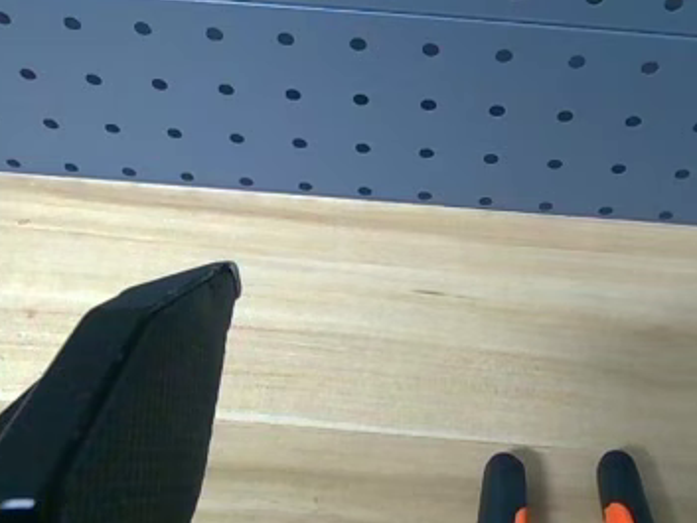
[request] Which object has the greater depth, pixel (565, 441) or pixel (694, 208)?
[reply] Pixel (694, 208).
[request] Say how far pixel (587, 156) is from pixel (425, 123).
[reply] Around 6.1 centimetres.
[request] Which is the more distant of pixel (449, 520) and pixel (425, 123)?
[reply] Pixel (425, 123).
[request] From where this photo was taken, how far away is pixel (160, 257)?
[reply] Around 30.0 centimetres.
